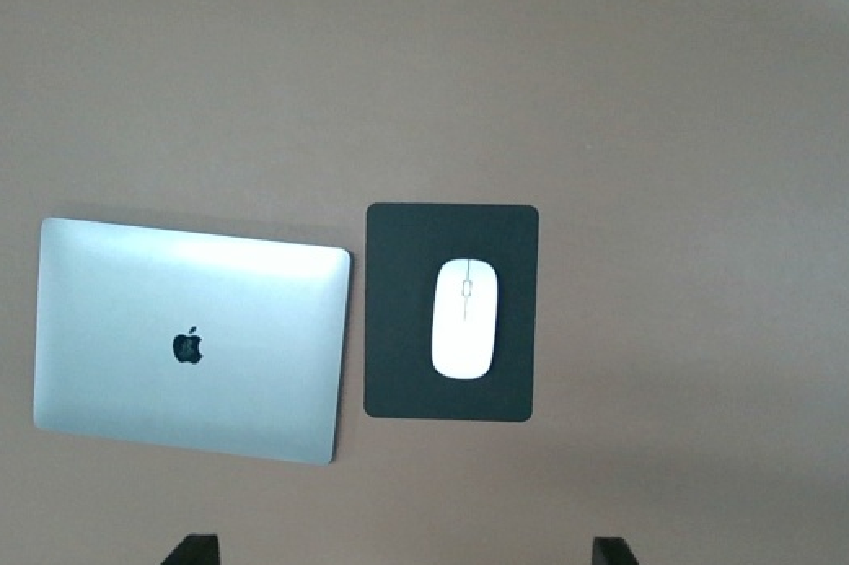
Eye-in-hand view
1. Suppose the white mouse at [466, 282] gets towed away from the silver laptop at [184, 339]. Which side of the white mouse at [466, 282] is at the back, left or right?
left
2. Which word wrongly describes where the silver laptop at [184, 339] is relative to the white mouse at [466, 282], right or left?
right
